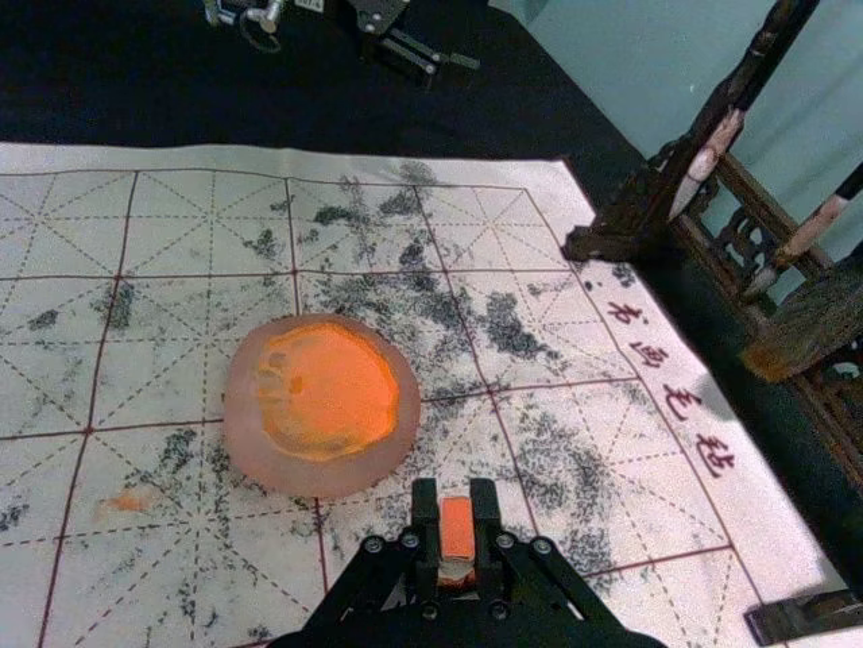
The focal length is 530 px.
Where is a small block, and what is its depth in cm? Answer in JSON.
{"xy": [457, 528], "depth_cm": 15.2}
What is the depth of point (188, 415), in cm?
25.4
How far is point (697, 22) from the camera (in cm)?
46.2
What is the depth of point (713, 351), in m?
0.35
